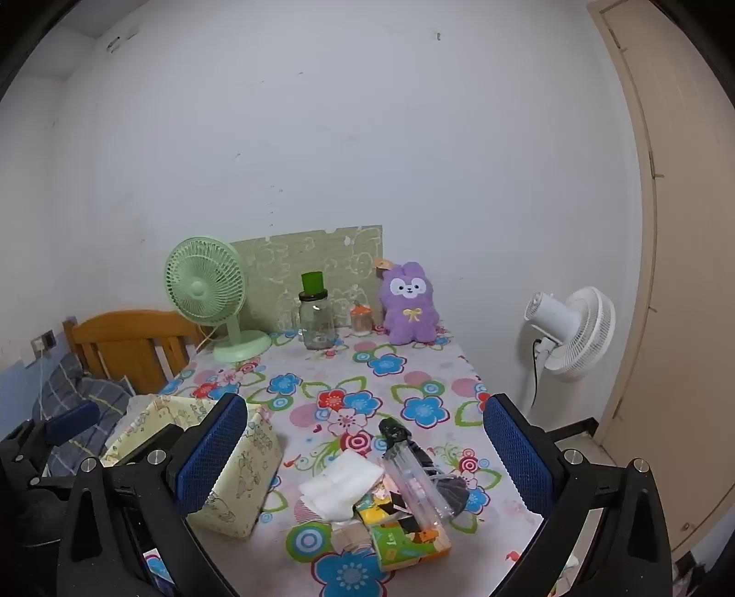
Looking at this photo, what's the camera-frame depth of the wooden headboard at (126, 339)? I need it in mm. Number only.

794

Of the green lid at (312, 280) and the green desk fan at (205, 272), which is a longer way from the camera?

green lid

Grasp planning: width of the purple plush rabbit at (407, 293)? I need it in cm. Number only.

11.9

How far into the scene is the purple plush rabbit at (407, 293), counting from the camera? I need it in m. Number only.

0.687

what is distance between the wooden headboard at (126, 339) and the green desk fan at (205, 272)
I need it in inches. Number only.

25.5

